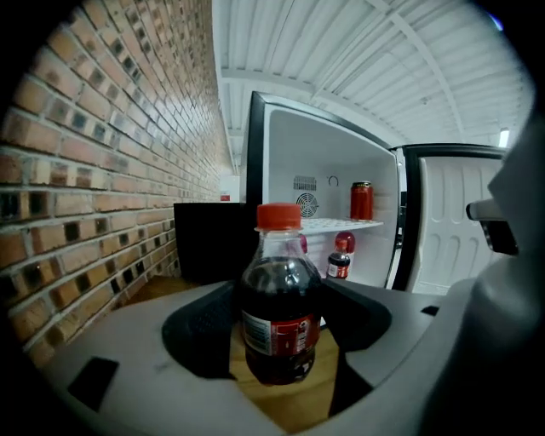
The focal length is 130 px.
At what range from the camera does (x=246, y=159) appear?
6.22 inches

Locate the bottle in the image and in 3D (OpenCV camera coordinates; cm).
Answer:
(280, 295), at (0.4, 5.2, 7.7)

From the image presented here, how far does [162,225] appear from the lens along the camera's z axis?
500mm

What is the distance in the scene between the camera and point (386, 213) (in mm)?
302

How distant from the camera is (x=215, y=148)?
1.451 meters

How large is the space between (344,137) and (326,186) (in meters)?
0.225

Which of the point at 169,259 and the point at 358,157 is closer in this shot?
the point at 358,157

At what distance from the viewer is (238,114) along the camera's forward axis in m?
1.976

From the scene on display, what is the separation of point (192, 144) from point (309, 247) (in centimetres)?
102.3

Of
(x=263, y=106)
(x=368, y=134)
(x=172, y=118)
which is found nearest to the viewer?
(x=263, y=106)

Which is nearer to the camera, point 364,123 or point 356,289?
point 356,289

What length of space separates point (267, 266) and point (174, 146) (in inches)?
32.36

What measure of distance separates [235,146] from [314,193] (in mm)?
3496

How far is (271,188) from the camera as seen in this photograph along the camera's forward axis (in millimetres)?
370

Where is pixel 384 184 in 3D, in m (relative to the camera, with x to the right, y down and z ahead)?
(0.323, -0.094, 0.302)

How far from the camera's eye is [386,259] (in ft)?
0.978

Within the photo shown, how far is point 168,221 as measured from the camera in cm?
55.5

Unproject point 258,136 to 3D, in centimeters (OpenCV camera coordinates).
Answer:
(-2.1, -10.6, 15.3)
